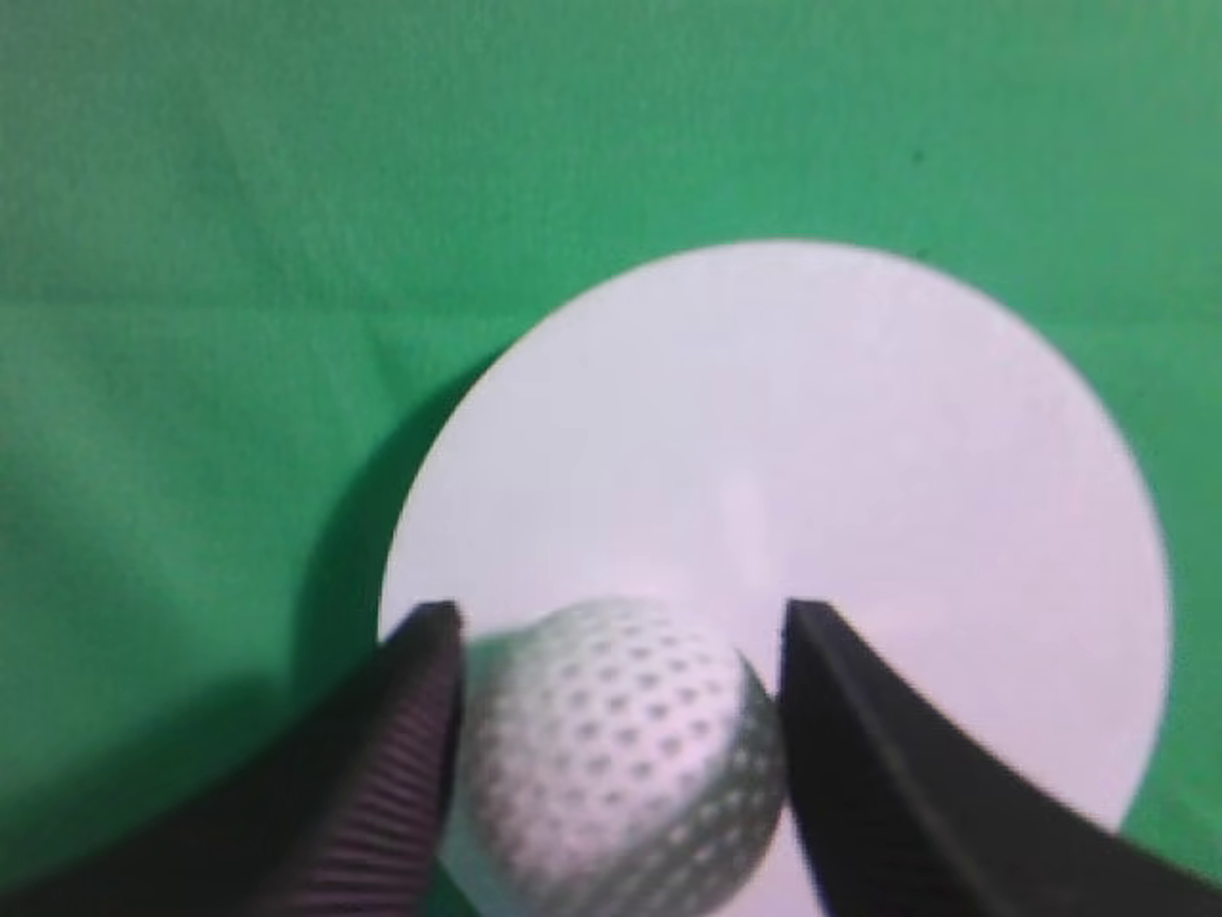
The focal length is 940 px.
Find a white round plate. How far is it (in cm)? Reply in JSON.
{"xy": [753, 425], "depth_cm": 14.9}
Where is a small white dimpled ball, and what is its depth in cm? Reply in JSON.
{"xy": [625, 759], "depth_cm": 9.3}
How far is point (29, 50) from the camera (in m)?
0.18
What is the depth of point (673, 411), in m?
0.15
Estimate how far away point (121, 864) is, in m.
0.07
